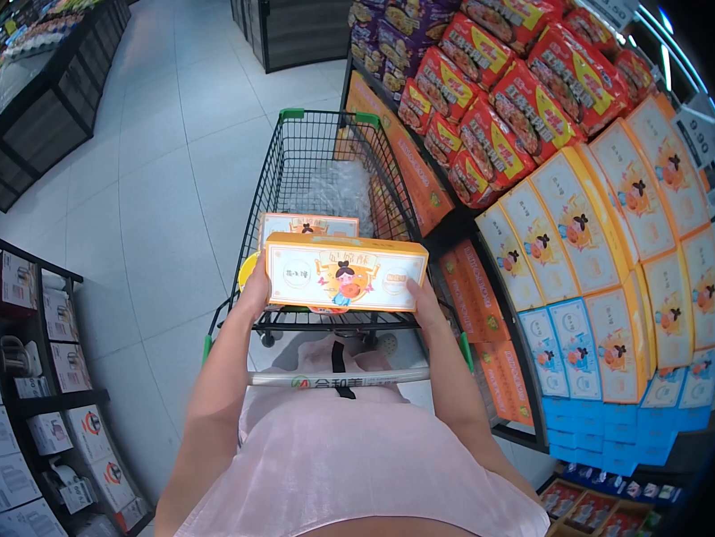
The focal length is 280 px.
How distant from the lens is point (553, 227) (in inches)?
18.23

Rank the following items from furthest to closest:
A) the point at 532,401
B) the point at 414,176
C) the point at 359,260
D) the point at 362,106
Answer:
1. the point at 362,106
2. the point at 414,176
3. the point at 532,401
4. the point at 359,260

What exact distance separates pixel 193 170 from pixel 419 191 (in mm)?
1517

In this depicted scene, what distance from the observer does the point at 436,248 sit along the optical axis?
100.0 cm

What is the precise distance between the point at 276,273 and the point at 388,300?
202mm

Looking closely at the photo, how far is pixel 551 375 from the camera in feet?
1.840

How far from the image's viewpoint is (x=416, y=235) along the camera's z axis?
1038mm

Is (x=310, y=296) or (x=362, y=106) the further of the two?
(x=362, y=106)

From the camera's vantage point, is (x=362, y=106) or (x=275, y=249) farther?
(x=362, y=106)

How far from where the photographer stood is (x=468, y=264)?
84.8cm

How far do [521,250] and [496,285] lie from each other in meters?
0.162

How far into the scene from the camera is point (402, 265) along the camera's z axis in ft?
1.531

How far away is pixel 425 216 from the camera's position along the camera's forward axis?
37.19 inches

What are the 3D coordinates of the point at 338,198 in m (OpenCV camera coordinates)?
(-0.072, -0.284, 1.089)

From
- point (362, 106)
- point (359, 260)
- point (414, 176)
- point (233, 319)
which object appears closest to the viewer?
point (233, 319)

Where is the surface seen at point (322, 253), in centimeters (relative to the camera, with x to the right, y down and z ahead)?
(-5.6, -2.5, 44.6)

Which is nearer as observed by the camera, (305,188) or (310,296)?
(310,296)

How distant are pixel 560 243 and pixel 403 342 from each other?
1.104 metres

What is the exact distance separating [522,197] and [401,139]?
51.7cm

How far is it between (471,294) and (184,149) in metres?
2.035

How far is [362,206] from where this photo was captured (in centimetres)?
108.6

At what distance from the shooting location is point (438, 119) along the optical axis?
62.8cm

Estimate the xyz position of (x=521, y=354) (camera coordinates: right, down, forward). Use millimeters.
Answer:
(484, 245, 673)
